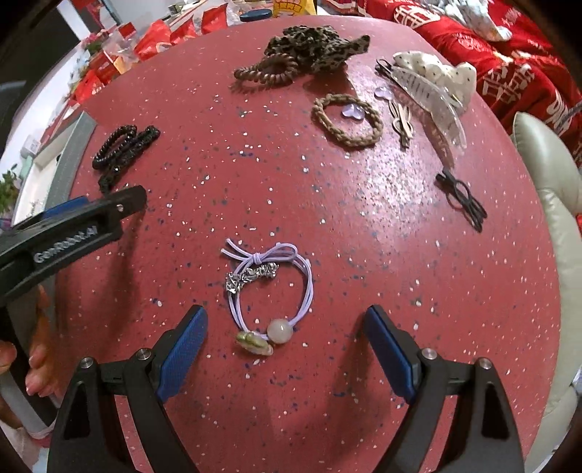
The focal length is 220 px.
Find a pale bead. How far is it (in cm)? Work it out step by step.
Pixel: (279, 332)
Endpoints: (267, 331), (293, 331)
Apparent size = 293 - 267 = 26 px
Real size ~ 1.4 cm
Depth = focal length * real size / apparent size = 220 * 1.4 / 26 = 11.8 cm
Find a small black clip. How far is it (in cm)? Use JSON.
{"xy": [447, 181], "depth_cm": 12.7}
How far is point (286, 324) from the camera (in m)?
0.114
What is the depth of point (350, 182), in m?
0.138
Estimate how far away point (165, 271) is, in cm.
13.5
